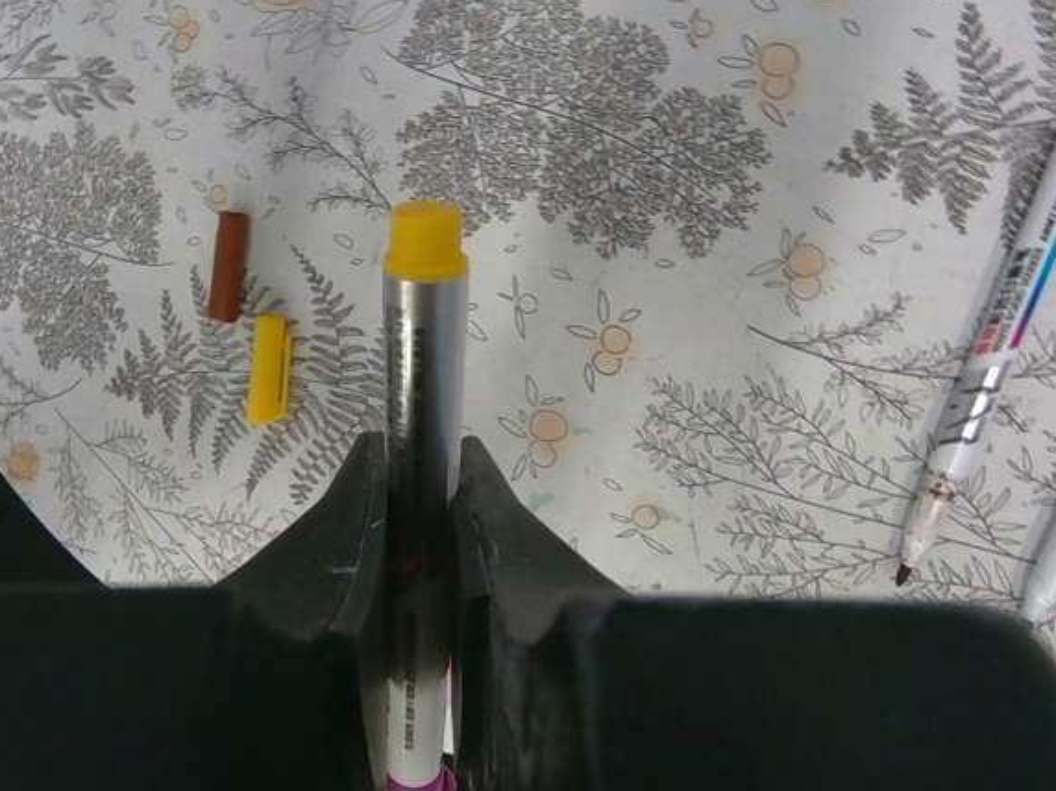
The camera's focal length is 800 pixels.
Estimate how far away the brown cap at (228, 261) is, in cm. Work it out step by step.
Actual span ≈ 4.0 cm
Edges: (224, 320), (233, 213)
Span in the image = √((233 − 224)² + (320 − 213)²) = 107 px
Distance = focal length × actual span / span in the image = 800 × 4.0 / 107 = 29.9 cm
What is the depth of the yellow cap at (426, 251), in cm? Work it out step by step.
Actual span ≈ 1.0 cm
Edges: (426, 202), (426, 281)
Span in the image = 281 − 202 = 79 px
Distance = focal length × actual span / span in the image = 800 × 1.0 / 79 = 10.1 cm
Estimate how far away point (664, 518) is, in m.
0.257
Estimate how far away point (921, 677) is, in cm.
3.2
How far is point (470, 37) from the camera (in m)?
0.269
